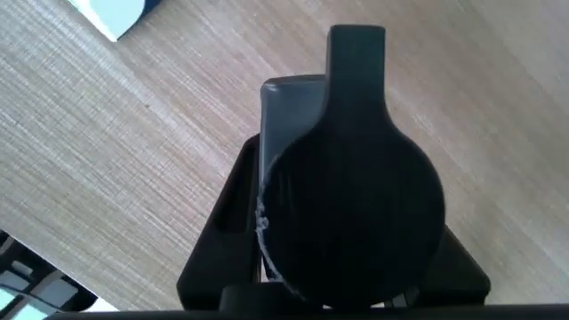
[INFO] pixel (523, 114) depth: 251 mm
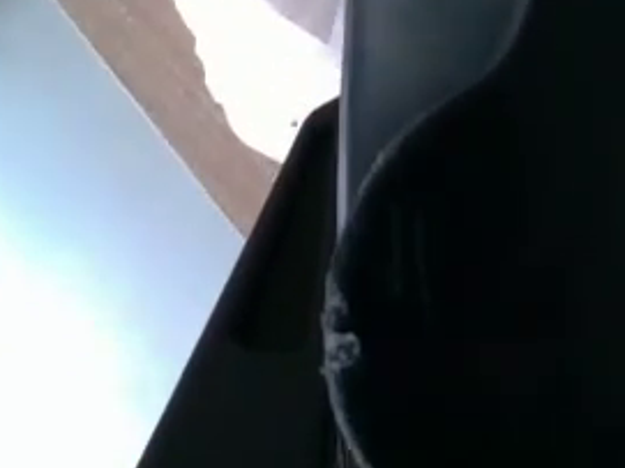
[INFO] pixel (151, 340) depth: 1329 mm
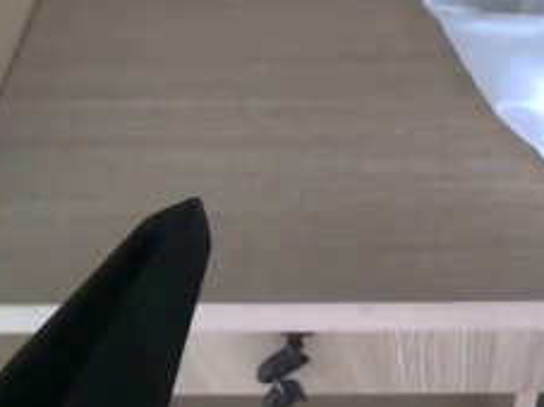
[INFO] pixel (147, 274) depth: 110 mm
